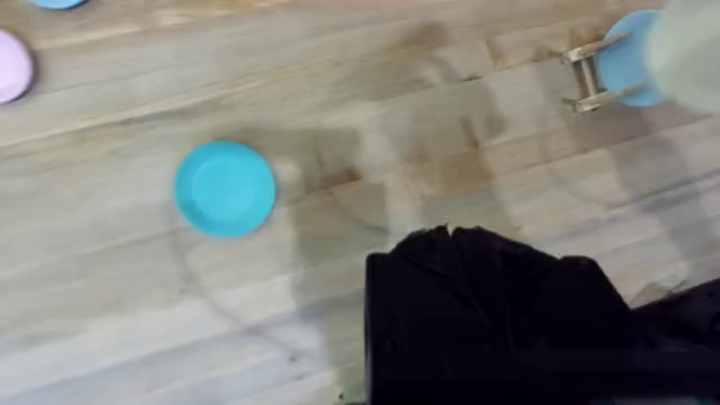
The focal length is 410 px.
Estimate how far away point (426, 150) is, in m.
0.535
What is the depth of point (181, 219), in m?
0.490
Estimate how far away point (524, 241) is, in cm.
56.8
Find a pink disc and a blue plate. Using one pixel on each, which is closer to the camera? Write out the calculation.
Pink disc: pixel (16, 61), depth ≈ 44.0 cm
Blue plate: pixel (223, 180), depth ≈ 49.0 cm
Compare the depths: 44.0 < 49.0
Closer: pink disc
